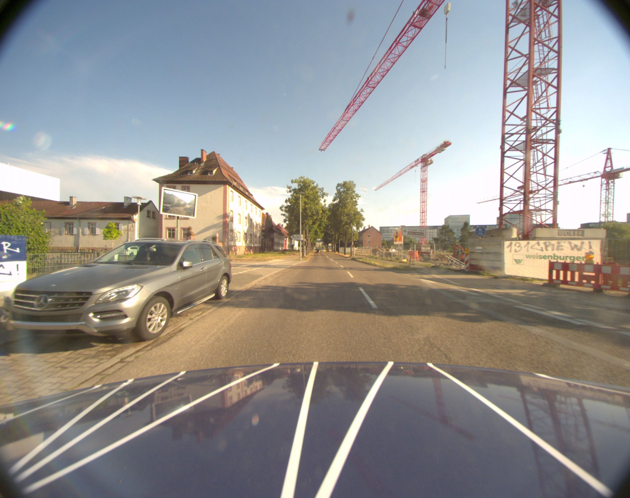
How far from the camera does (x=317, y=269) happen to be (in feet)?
54.7

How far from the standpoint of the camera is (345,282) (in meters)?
10.5

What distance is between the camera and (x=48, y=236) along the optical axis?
8.48 meters

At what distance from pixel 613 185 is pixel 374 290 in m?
116

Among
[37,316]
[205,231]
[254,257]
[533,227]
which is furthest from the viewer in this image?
[205,231]

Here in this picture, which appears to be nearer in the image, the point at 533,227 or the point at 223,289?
the point at 223,289

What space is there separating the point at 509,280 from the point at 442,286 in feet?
13.8

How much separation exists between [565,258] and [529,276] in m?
1.59

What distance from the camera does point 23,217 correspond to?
318 inches

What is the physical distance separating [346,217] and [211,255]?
38545 millimetres

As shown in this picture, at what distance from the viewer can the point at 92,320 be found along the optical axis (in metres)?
3.00

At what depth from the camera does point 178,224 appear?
114 feet

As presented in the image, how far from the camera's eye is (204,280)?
552cm

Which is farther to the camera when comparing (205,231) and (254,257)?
(205,231)

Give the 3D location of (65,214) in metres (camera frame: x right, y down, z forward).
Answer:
(-39.88, -5.89, 35.27)

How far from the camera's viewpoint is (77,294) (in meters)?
3.15

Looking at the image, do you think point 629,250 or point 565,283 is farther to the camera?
point 629,250

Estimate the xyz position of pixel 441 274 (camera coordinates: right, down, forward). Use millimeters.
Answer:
(7754, 1424, 13709)

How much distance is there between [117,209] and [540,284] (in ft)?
168

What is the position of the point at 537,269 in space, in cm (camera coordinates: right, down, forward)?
(1010, 80, 1010)

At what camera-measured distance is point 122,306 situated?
3348mm

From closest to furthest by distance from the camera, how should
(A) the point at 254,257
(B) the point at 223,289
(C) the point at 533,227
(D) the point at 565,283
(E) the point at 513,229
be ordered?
(B) the point at 223,289 < (D) the point at 565,283 < (E) the point at 513,229 < (C) the point at 533,227 < (A) the point at 254,257

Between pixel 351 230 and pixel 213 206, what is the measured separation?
2445 cm
